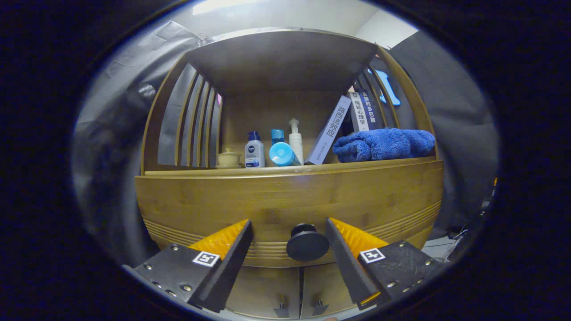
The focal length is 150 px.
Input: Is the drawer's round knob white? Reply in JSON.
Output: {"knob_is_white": false, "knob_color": "black"}
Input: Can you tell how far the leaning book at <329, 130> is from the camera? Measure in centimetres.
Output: Approximately 39.2 centimeters.
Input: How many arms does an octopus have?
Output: An octopus has eight arms.
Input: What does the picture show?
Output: A gripper with orange-tipped fingers faces a wooden cabinet whose shelf holds bottles, a small cup, books and a blue towel.
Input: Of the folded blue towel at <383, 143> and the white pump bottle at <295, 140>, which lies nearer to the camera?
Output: The folded blue towel.
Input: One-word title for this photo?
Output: Shelf
